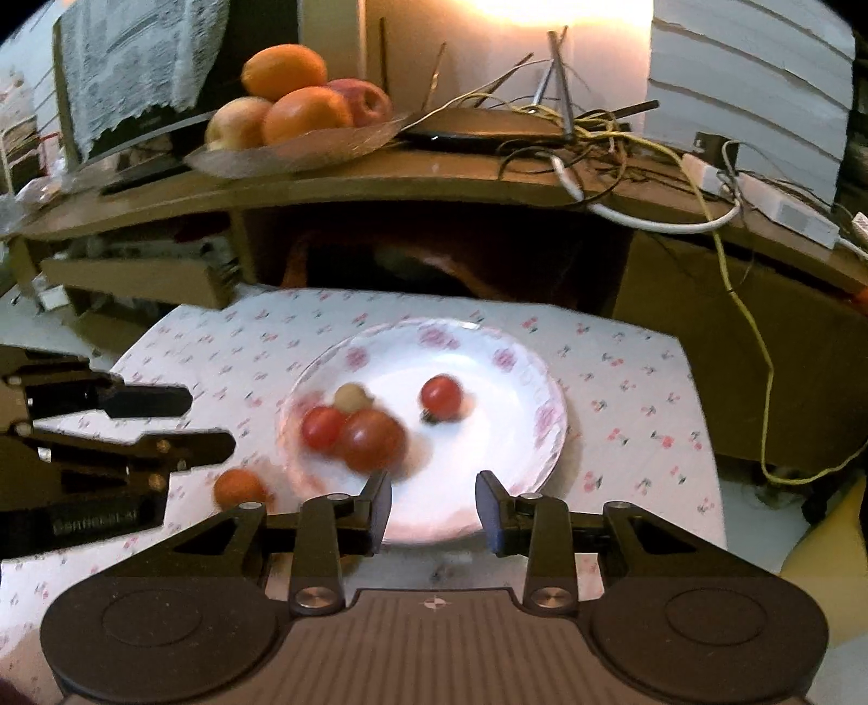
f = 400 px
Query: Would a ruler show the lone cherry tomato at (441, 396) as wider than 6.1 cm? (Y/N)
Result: N
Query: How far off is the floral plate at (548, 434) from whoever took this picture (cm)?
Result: 24.0 cm
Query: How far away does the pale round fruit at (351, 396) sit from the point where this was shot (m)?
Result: 0.269 m
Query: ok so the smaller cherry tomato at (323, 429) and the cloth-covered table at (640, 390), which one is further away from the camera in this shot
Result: the cloth-covered table
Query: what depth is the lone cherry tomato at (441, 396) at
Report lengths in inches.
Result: 10.5 in
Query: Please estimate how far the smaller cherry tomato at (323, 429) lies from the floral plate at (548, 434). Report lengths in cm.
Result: 13.9 cm
